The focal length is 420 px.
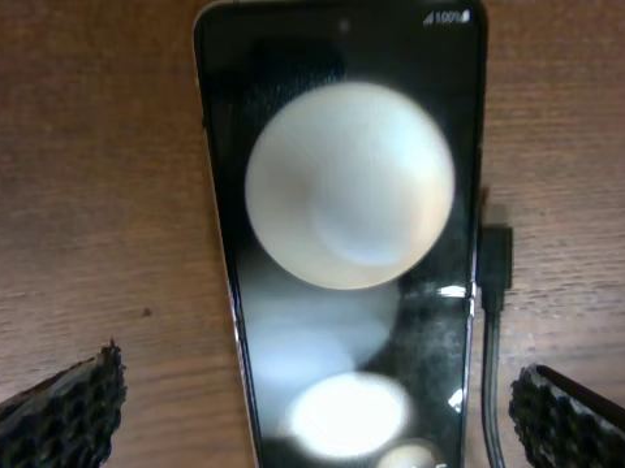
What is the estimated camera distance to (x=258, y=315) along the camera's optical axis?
0.127 meters

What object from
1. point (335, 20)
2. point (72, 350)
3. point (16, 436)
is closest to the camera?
point (16, 436)

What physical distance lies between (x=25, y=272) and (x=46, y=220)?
0.058 ft

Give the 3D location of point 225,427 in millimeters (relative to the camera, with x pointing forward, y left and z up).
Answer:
(145, 29, -66)

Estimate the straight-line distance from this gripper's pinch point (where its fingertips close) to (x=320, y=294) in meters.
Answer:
0.035

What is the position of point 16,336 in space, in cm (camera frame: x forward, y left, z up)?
(13.0, 8.9, -3.1)

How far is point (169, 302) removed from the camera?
13.0 cm

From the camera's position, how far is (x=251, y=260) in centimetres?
12.1

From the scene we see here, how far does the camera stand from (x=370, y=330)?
13.0cm

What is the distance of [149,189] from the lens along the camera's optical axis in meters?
0.120

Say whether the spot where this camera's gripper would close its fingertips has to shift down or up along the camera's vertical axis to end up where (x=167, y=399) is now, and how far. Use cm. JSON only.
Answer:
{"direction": "down", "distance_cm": 2.1}

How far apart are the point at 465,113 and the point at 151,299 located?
0.106 metres

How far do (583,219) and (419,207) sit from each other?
0.192ft

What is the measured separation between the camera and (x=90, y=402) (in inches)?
3.27

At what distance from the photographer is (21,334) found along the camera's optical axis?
13.0 centimetres

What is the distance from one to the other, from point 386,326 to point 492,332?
0.124 feet

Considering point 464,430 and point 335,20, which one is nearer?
point 335,20

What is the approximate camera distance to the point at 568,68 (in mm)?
118

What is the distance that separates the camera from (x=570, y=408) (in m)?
0.078

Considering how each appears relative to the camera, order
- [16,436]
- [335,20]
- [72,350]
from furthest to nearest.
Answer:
[72,350] > [335,20] > [16,436]

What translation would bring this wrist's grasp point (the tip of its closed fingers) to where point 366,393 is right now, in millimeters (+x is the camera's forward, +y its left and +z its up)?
(42, -15, -18)

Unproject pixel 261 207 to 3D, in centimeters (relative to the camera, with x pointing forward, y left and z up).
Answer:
(11.6, 1.4, 0.7)

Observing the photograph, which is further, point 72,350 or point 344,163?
point 72,350

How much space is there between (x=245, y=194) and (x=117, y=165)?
0.118ft

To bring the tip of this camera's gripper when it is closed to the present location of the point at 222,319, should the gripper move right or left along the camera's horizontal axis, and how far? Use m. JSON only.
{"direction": "left", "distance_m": 0.030}

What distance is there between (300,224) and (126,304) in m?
0.059
